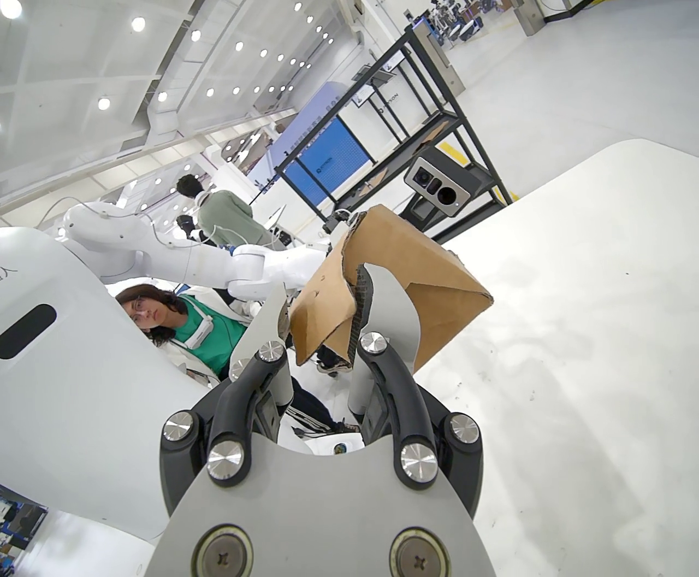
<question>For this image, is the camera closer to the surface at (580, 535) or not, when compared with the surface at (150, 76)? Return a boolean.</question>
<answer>true</answer>
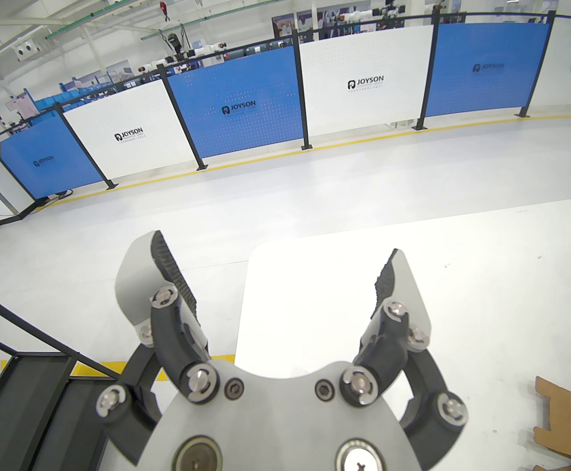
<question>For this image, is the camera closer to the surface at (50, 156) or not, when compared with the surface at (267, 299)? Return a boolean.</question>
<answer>false</answer>
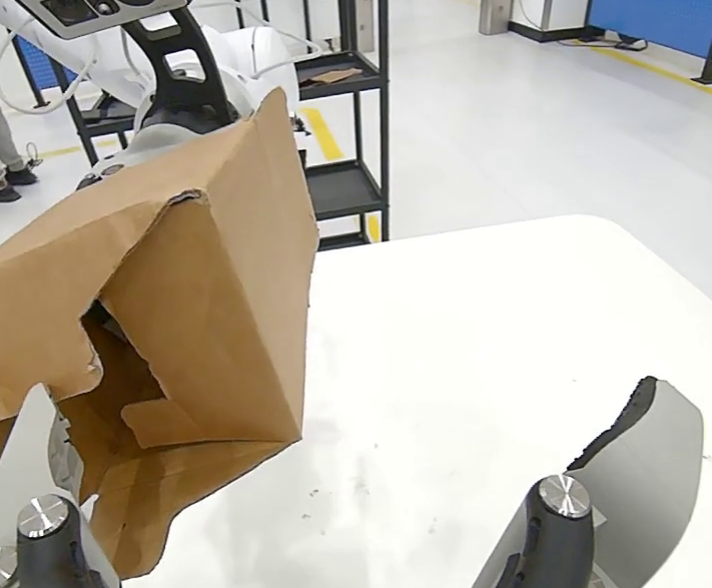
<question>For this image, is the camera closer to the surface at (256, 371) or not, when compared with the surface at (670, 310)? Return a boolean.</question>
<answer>true</answer>
